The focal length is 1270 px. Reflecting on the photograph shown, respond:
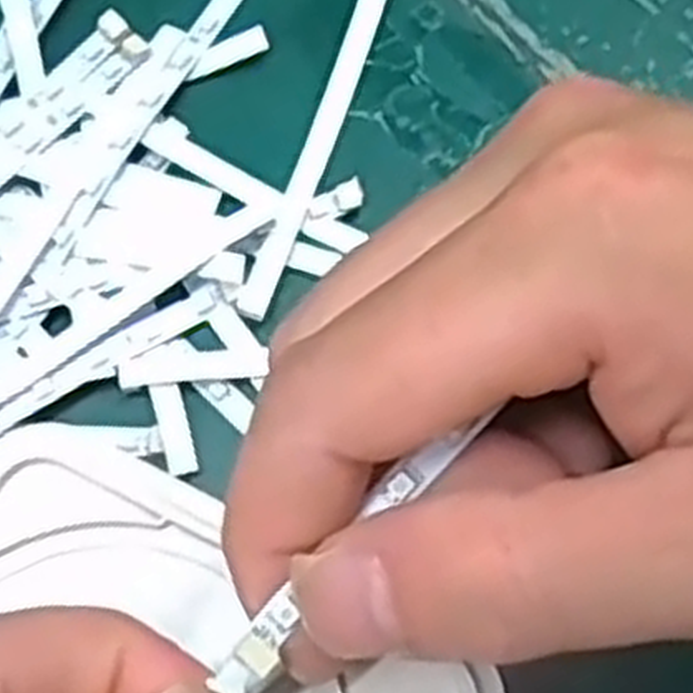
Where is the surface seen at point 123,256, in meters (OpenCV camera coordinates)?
(-0.046, -0.018, 0.258)

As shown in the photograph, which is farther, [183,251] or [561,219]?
[183,251]

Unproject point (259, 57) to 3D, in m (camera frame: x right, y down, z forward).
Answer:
(-0.019, -0.063, 0.277)

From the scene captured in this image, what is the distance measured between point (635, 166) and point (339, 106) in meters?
0.131

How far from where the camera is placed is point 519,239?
0.505 ft

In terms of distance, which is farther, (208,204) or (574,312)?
(208,204)

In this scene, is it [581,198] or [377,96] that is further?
[377,96]

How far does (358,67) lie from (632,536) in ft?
0.506

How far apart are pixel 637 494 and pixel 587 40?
0.513 feet

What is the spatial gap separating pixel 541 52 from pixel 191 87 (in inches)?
3.06

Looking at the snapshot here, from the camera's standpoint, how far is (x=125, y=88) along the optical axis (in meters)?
0.269

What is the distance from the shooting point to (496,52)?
282 mm

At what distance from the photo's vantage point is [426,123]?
27.5 centimetres

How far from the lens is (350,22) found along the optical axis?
0.279m

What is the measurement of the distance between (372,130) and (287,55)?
1.00 inches

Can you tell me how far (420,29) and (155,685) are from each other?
168 millimetres

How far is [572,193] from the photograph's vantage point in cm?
15.3

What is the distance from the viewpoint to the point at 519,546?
0.510 ft

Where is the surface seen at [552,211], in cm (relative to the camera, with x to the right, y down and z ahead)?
(2.5, -1.6, 15.3)

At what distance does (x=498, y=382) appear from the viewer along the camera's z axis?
15.8 cm
